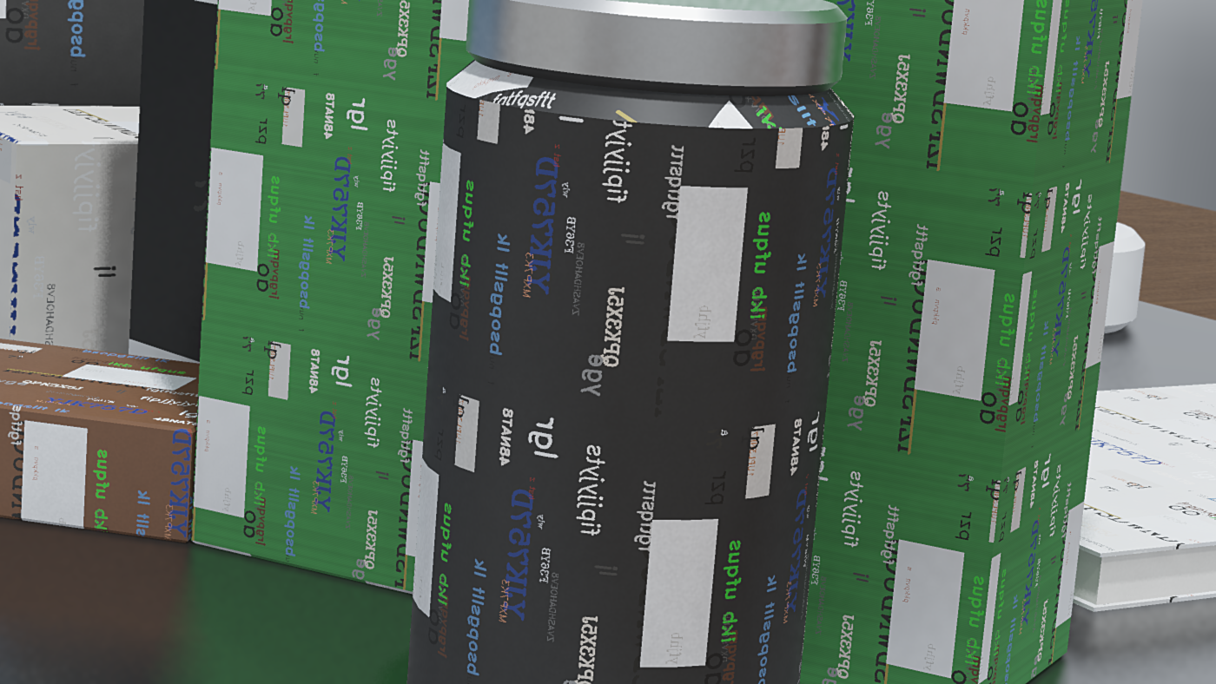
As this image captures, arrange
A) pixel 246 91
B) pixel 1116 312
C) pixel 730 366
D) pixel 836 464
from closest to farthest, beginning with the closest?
1. pixel 730 366
2. pixel 836 464
3. pixel 246 91
4. pixel 1116 312

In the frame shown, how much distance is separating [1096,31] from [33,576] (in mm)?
260

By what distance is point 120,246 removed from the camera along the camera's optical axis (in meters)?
0.81

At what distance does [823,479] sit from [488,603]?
0.10m

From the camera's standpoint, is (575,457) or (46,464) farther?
(46,464)

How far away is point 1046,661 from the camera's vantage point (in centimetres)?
59.9

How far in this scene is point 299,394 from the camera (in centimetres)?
62.5

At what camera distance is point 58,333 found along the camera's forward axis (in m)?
0.80

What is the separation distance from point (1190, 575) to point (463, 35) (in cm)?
22.4

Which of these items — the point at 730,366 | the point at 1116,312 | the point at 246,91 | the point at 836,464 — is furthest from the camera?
the point at 1116,312

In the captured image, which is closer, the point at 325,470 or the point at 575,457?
the point at 575,457

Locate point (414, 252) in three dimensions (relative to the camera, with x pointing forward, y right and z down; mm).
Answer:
(606, -43, -20)

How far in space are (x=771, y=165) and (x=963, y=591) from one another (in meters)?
0.12

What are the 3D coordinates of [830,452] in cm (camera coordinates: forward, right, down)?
(56.6, 4.6, 2.3)

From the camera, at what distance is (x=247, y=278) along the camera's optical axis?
0.63 m

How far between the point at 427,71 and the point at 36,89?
325mm

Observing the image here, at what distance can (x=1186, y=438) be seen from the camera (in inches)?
30.50

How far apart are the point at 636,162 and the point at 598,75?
0.054 feet

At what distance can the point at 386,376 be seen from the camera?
0.61m

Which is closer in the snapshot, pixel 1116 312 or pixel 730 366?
pixel 730 366

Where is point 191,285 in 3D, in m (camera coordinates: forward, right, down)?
(0.731, -0.111, -0.015)

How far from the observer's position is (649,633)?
493 mm

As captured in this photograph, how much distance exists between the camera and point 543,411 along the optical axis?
1.599ft
